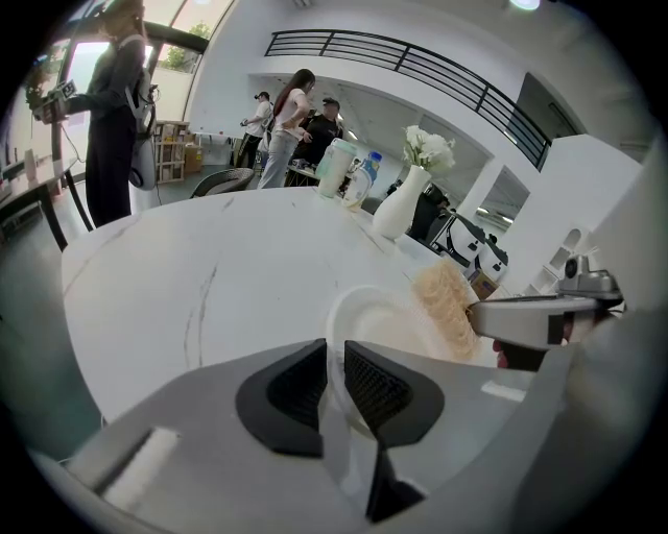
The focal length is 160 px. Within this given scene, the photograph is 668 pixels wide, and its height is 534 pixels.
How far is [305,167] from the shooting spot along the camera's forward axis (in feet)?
4.974

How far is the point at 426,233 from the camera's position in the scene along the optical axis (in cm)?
156.0

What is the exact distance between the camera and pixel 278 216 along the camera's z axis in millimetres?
268

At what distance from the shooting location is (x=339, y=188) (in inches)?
21.40

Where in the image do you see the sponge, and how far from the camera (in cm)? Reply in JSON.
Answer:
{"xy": [447, 302], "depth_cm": 10.0}

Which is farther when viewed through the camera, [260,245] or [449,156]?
[449,156]

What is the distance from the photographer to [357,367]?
8.6 cm

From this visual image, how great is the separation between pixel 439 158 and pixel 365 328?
0.381 m

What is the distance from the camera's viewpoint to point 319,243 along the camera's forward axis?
0.251 m

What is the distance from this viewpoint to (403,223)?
15.94 inches

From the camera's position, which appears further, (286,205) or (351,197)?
(351,197)

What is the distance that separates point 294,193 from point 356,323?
396 millimetres

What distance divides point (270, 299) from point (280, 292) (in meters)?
0.013

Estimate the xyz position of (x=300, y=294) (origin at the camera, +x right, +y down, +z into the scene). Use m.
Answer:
(-0.032, 0.031, 0.154)

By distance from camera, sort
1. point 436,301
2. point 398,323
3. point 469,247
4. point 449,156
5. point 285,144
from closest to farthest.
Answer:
point 436,301 < point 398,323 < point 449,156 < point 285,144 < point 469,247

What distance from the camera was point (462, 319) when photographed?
9.7cm

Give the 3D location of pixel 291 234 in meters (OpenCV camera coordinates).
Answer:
(-0.064, -0.046, 0.239)

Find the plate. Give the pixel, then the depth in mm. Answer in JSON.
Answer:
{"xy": [367, 313], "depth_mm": 164}

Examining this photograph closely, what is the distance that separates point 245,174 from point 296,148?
1.099 metres
